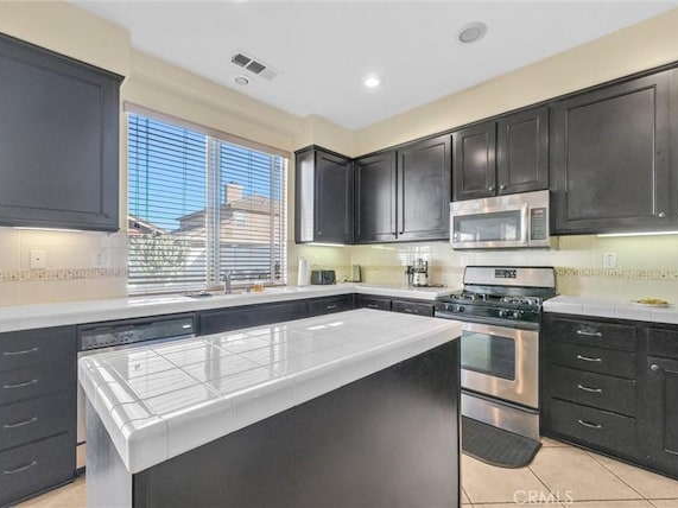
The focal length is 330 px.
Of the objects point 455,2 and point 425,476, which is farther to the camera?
point 455,2

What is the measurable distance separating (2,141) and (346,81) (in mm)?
2346

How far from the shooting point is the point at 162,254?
2.82m

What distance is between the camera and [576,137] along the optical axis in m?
2.32

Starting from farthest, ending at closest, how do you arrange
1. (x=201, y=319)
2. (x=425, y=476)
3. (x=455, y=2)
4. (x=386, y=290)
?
(x=386, y=290), (x=201, y=319), (x=455, y=2), (x=425, y=476)

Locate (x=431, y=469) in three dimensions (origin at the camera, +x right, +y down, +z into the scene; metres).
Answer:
(0.34, 0.78, 1.18)

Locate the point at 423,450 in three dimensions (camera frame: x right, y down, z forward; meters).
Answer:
(0.30, 0.70, 1.15)

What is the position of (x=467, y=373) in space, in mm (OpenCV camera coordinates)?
(1006, 931, 2527)

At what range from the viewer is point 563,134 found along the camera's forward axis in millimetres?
2382

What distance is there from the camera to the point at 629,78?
211cm

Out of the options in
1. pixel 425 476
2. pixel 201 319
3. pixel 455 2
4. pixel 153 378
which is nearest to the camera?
pixel 153 378

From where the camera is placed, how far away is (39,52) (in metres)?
2.00

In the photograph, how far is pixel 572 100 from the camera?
235cm

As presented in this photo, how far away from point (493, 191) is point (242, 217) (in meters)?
2.38

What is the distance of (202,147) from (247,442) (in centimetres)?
295

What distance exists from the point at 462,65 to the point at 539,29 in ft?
1.87

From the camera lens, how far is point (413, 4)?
78.8 inches

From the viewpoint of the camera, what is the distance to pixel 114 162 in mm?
2267

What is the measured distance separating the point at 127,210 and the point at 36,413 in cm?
144

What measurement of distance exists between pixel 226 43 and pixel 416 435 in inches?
108

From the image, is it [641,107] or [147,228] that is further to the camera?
[147,228]

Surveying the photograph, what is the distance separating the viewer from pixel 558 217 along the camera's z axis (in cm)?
240

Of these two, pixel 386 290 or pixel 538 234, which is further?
pixel 386 290
